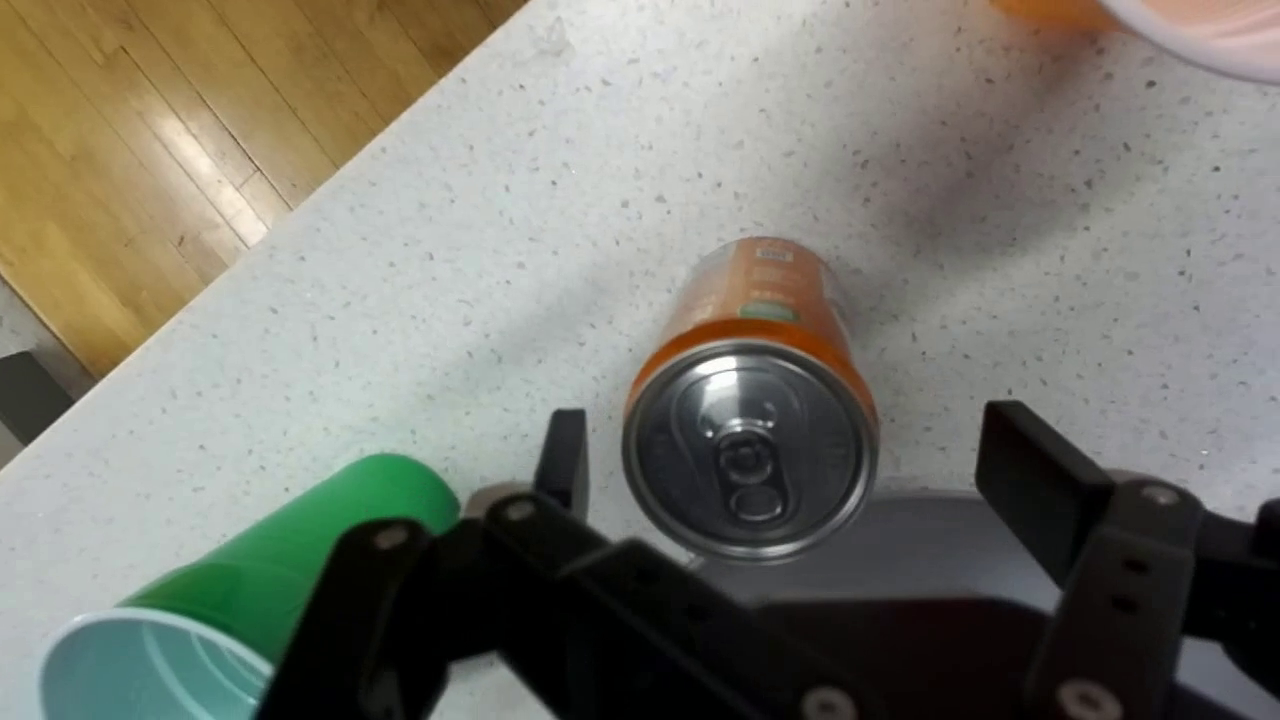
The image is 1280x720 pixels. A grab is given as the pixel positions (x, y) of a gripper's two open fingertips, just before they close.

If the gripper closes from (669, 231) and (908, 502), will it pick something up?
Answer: Yes

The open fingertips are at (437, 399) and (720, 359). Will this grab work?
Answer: No

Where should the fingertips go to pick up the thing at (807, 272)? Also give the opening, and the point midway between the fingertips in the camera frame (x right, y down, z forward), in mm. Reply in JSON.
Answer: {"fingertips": [[599, 388], [911, 414]], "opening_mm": 77, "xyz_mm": [26, 10, 181]}

